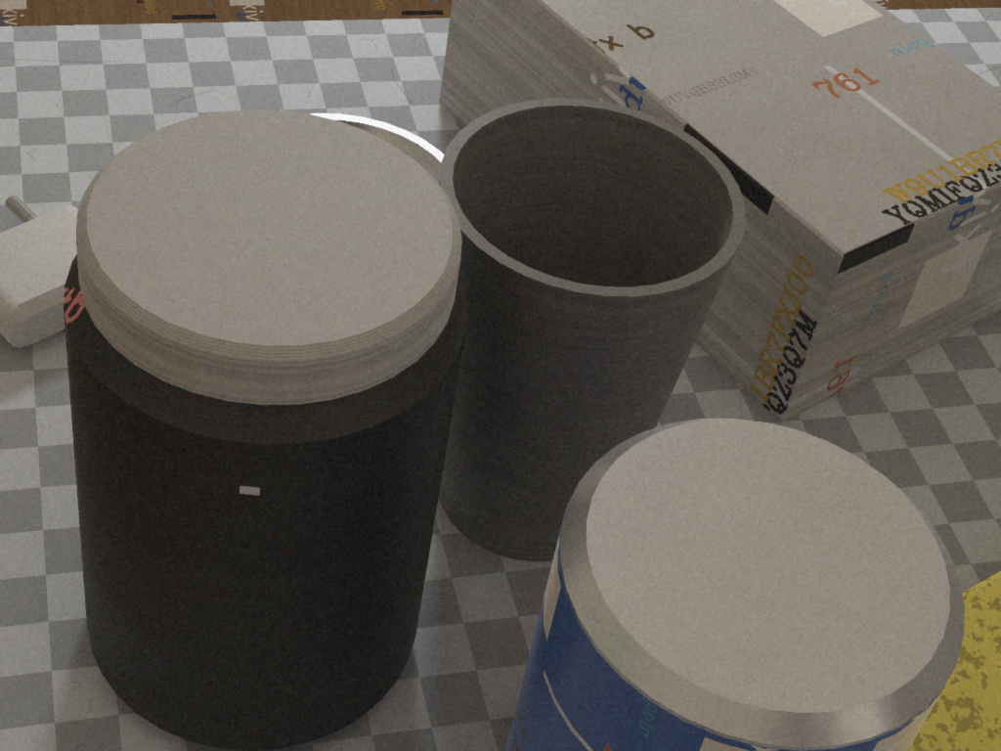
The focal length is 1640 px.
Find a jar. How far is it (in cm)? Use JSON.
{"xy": [260, 419], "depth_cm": 29.7}
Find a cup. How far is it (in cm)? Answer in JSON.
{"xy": [561, 336], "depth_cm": 35.7}
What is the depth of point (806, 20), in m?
0.507
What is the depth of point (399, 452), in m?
0.316
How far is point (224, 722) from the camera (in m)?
0.361
